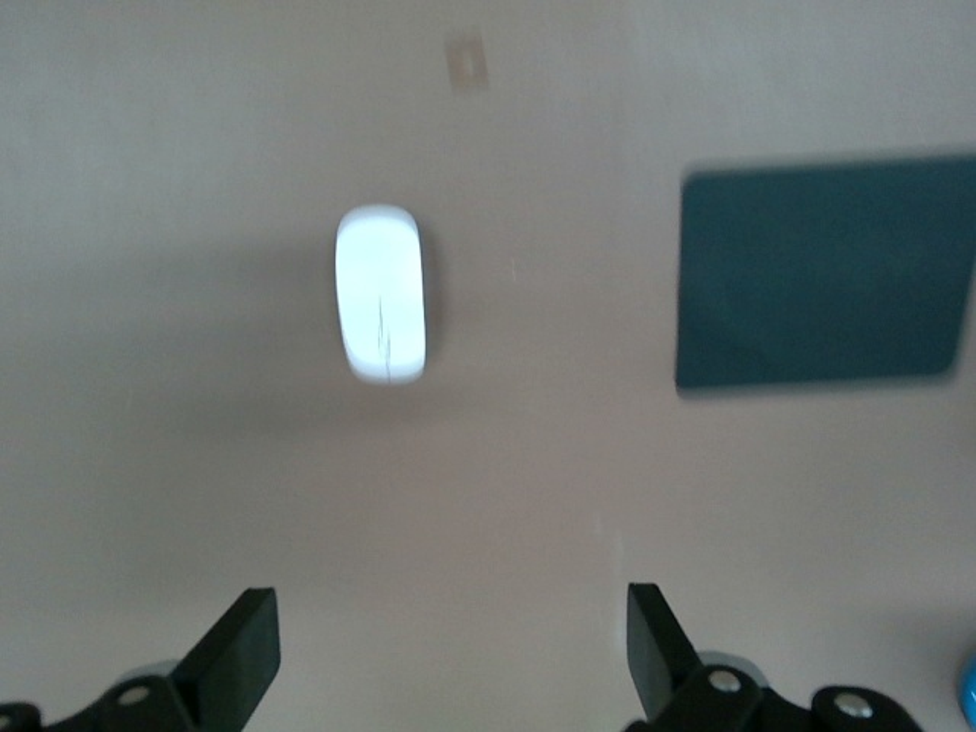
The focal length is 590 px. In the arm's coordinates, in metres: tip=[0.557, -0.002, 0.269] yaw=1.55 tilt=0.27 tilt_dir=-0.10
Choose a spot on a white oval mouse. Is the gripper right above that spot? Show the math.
White oval mouse: at (377, 240)
Spot straight below the gripper: (485, 327)
Gap right in the picture ~ -0.070 m
Gap up in the picture ~ 0.063 m
Picture right, in the arm's axes = (cos(yaw), sin(yaw)) = (cos(1.55), sin(1.55)) = (0.021, 1.000)
Picture up, in the arm's axes = (-sin(yaw), cos(yaw)) = (-1.000, 0.021)
Move = gap right * picture right + gap up * picture up = -0.070 * (0.021, 1.000) + 0.063 * (-1.000, 0.021) = (-0.064, -0.069) m
Goal = tip + move = (0.557, -0.002) + (-0.064, -0.069) = (0.493, -0.071) m
Distance to move = sqrt((-0.064)**2 + (-0.069)**2) = 0.094 m
Lined up (within 0.02 m)? 0.094 >= 0.02, so no
